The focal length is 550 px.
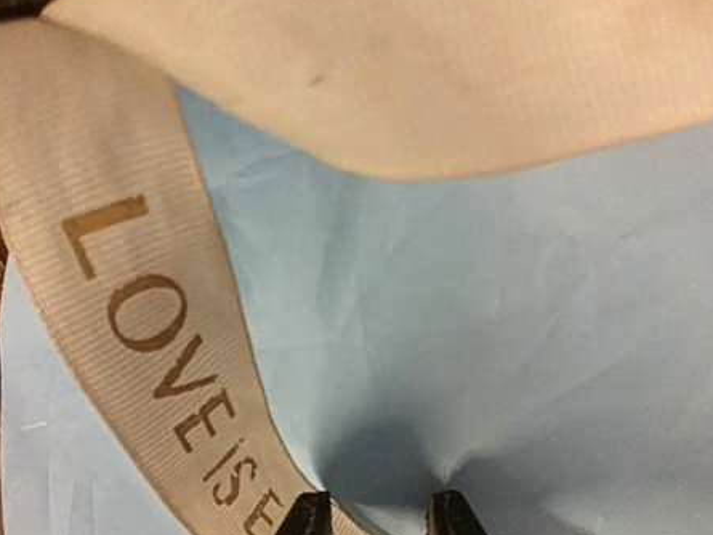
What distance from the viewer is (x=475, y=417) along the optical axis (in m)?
0.10

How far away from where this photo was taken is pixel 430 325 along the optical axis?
104 mm

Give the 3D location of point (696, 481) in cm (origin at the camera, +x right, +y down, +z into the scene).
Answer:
(6.1, 4.0, 8.1)

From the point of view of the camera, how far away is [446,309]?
102 mm

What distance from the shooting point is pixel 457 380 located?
10.2 centimetres

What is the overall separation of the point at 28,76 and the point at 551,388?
3.69 inches

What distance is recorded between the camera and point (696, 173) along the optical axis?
7.8cm

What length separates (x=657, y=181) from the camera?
0.267ft

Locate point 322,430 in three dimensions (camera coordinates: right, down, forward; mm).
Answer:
(-7, 36, 117)

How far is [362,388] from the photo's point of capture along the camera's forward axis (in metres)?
0.11

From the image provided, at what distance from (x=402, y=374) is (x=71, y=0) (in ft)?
0.28

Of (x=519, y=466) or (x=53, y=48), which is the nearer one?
(x=53, y=48)

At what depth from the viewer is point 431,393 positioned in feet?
0.34

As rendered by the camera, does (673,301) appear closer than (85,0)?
No

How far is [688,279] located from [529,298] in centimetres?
2.8

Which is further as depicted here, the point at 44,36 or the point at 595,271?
the point at 595,271

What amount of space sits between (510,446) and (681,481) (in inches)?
1.33

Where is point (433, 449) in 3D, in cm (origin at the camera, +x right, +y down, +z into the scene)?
(1.5, 3.6, 10.5)

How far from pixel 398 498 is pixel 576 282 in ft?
0.18

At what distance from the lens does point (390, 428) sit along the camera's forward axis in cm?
10.9

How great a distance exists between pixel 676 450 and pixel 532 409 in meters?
0.03
